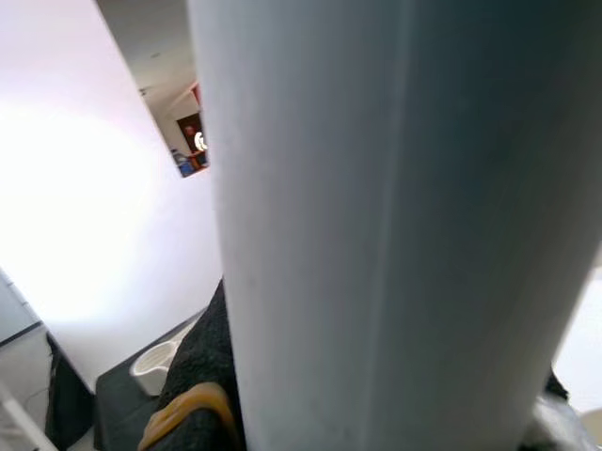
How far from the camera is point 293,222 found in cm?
5.1

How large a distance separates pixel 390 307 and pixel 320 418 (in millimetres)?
24

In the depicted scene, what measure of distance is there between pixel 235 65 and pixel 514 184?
39mm

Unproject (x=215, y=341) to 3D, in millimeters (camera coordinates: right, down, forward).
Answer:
(-15, 22, 69)

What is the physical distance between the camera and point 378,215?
4.8 centimetres

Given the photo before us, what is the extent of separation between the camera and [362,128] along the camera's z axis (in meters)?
0.045

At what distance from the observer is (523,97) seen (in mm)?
43

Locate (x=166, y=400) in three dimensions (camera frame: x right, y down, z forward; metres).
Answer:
(-0.022, 0.029, 0.062)

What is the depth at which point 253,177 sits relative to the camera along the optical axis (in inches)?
2.11

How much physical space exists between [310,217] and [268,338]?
0.91 inches

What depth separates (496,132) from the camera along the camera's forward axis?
4.3cm

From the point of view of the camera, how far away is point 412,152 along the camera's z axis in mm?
44

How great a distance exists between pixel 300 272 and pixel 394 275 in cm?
1.3

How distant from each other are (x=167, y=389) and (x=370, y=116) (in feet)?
0.177

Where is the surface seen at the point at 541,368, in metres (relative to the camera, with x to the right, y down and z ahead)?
(0.039, 0.024, 0.061)

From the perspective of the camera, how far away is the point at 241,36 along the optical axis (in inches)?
1.90

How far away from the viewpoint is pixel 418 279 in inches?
1.96

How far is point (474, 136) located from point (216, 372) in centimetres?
5.5
